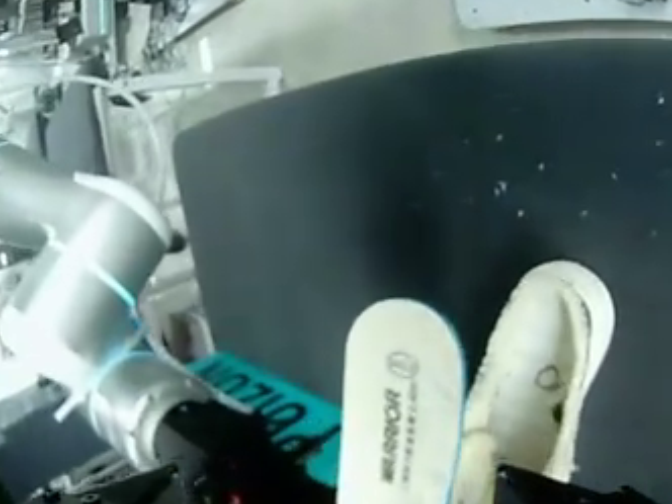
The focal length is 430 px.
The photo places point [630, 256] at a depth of 24.0 cm.
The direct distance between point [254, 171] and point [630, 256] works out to 42.6 cm.
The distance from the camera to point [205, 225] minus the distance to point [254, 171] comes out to 13.1 cm.
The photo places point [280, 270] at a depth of 53.9 cm.
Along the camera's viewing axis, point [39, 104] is 399.9 cm out.
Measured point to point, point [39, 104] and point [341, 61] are 459.3 cm apart.
